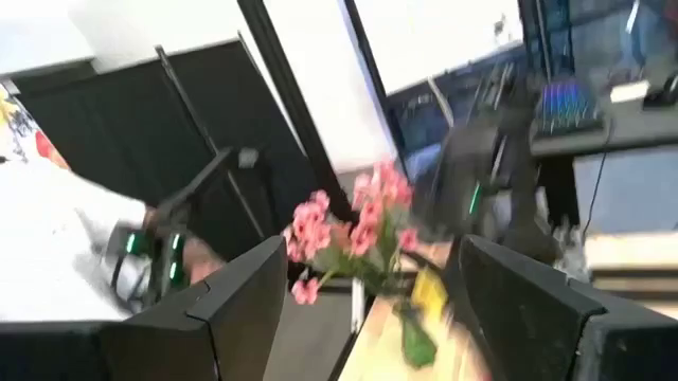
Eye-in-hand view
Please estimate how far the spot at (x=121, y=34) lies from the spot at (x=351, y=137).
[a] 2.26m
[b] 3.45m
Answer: [a]
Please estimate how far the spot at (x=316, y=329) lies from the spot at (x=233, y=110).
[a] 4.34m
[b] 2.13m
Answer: [b]
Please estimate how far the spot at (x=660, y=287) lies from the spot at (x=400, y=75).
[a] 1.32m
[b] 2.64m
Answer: [b]
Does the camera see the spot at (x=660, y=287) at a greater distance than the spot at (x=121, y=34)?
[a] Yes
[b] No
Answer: [b]
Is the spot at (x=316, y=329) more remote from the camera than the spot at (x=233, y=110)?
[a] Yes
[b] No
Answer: [b]
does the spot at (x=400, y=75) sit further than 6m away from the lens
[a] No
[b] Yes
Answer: [a]
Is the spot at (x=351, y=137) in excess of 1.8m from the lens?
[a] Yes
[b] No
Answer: [a]
